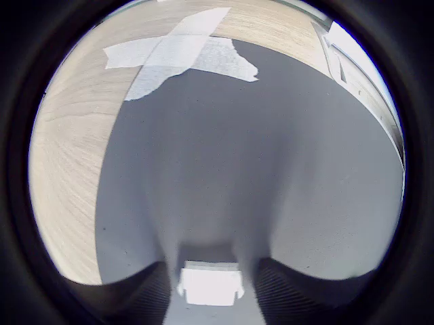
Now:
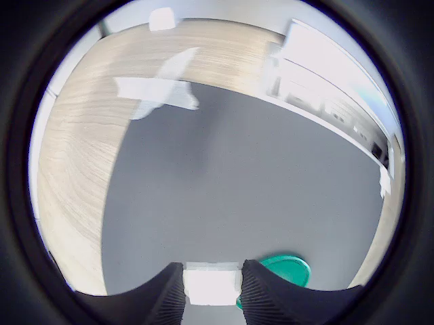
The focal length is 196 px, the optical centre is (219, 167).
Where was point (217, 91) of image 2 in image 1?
[281, 58]
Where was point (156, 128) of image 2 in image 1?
[178, 114]
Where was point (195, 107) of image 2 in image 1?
[253, 78]
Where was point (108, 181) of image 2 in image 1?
[95, 216]
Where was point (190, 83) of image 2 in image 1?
[235, 41]
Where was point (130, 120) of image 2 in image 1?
[124, 103]
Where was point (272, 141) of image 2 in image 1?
[357, 142]
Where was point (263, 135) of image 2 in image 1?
[349, 133]
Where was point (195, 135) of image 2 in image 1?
[262, 128]
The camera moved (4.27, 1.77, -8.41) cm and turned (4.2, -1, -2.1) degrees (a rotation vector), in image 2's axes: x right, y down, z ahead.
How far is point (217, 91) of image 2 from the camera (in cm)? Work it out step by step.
In image 1: (281, 58)
Lens distortion: too large to triangulate
Depth ≈ 17.6 cm
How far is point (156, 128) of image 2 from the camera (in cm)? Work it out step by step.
In image 1: (178, 114)
Lens distortion: too large to triangulate
Depth ≈ 17.1 cm
